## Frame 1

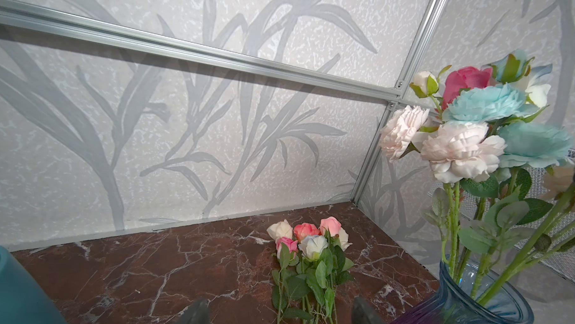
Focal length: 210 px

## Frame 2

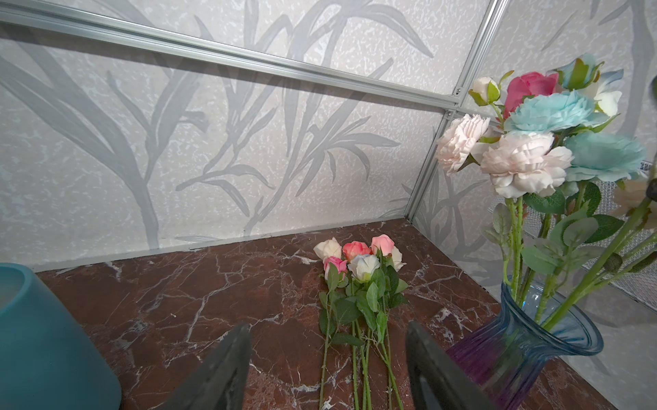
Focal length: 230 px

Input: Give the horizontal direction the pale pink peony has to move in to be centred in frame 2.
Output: Left.
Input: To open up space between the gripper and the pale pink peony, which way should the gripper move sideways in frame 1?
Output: Left.
